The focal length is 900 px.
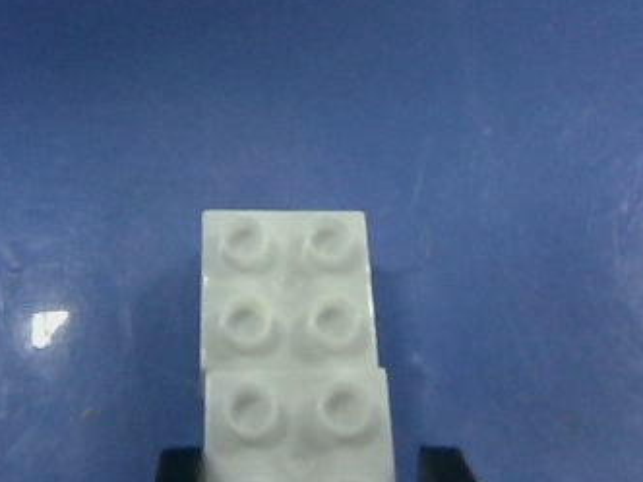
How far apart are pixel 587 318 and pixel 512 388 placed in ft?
0.08

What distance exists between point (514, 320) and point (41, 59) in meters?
0.12

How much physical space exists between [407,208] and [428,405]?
0.144 ft

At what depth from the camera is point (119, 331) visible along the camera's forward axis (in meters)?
0.18

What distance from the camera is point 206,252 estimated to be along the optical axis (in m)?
0.17

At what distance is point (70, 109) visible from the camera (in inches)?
7.98

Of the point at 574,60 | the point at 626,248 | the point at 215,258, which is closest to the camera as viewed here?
the point at 215,258

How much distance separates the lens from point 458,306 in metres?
0.19

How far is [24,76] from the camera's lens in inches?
8.08

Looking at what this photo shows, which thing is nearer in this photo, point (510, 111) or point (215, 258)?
point (215, 258)

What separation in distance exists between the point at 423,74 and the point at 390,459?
0.326 ft

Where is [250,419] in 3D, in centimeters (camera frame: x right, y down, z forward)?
(-1.2, 3.0, 15.5)

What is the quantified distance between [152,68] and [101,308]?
6.1 cm

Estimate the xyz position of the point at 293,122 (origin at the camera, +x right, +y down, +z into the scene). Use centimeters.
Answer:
(-0.7, -2.8, 20.7)

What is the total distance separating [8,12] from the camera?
0.698 ft

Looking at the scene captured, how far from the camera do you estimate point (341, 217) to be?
17.5 centimetres

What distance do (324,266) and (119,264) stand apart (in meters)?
0.05

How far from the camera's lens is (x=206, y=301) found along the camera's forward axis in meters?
0.17

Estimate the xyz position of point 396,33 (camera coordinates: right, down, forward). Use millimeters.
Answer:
(19, -52, 222)

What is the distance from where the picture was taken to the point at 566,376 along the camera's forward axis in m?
0.19

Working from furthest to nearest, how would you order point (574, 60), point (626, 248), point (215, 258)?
point (574, 60) → point (626, 248) → point (215, 258)

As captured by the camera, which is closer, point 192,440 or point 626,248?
point 192,440
